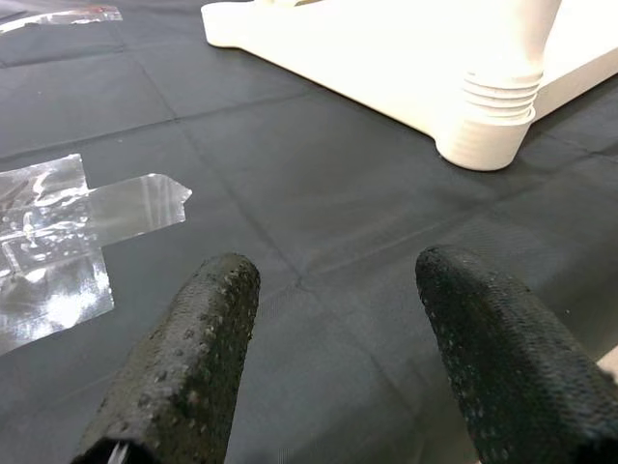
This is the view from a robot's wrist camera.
Let me know the depth of the spot at (113, 85). Report lengths in inches. Return JSON. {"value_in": 13.4}
How far is the spot at (38, 51) from me, looking through this camera in inches? Return JSON. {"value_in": 15.6}
Give the depth of the spot at (326, 371) relative to the camera. Report lengths in inches. Return JSON. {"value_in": 5.9}
In the actual world, the spot at (22, 142) is how far from the spot at (271, 242) in inches? Return JSON. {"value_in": 8.0}
